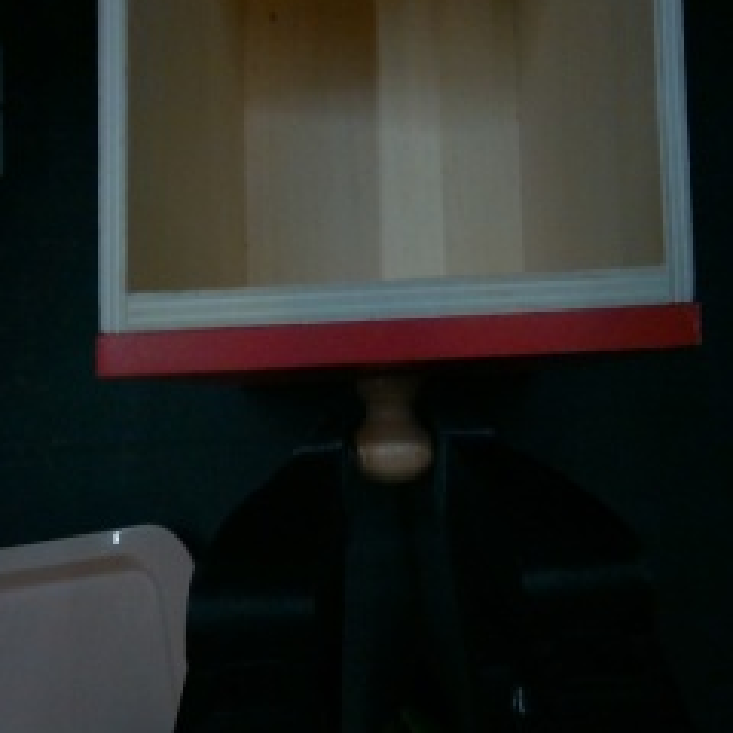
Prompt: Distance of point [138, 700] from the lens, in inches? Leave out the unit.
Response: 6.3

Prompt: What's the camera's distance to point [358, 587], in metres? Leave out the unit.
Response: 0.156

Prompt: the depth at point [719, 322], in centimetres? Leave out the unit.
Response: 15.5

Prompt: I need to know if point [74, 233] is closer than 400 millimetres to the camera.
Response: yep

